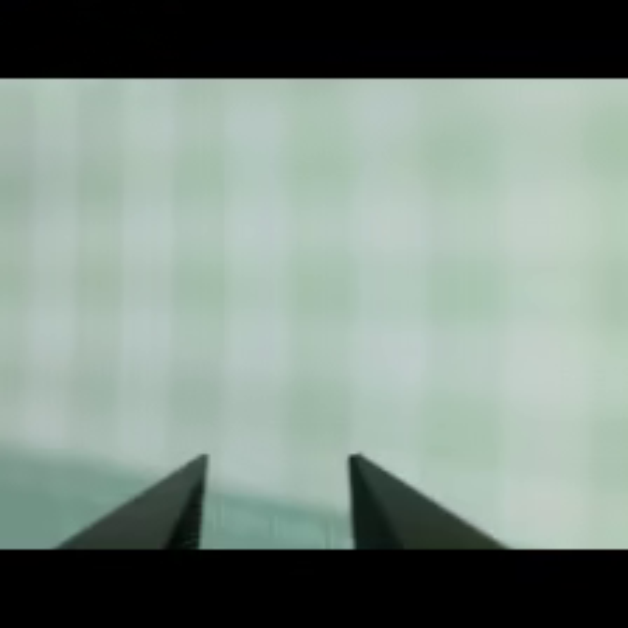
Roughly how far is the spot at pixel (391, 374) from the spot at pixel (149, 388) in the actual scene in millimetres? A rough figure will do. about 161 mm
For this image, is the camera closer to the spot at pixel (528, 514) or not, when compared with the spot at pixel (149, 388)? yes
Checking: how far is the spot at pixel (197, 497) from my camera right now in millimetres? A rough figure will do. about 176 mm
